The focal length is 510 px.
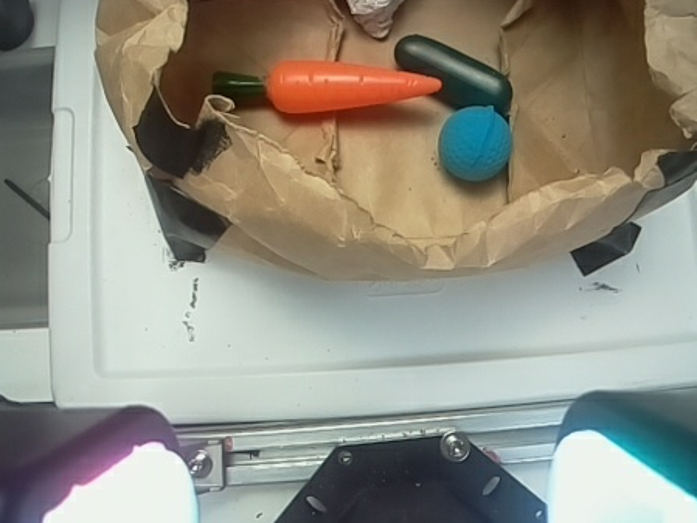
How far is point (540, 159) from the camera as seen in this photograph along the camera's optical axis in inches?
11.63

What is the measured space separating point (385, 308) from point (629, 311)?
6.04 inches

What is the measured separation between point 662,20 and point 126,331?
1.072 feet

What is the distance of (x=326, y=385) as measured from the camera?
12.35 inches

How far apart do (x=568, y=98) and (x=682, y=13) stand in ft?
0.340

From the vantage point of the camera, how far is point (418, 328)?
1.037 feet

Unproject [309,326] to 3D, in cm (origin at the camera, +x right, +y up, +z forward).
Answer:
(-2.4, -4.0, 31.8)

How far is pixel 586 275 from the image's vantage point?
0.317 metres

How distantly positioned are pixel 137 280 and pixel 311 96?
159mm

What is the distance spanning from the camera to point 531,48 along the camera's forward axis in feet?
0.985

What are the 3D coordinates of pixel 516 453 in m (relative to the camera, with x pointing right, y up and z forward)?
(0.101, -0.116, 0.305)

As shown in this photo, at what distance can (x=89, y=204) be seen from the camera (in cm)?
33.4

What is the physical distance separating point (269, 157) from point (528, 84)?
7.59 inches

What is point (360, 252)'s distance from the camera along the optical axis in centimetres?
17.8

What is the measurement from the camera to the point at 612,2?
26.9 centimetres

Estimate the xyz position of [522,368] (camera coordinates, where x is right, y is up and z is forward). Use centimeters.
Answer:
(10.6, -6.6, 31.1)

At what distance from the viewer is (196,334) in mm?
321

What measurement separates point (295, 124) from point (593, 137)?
0.575 feet
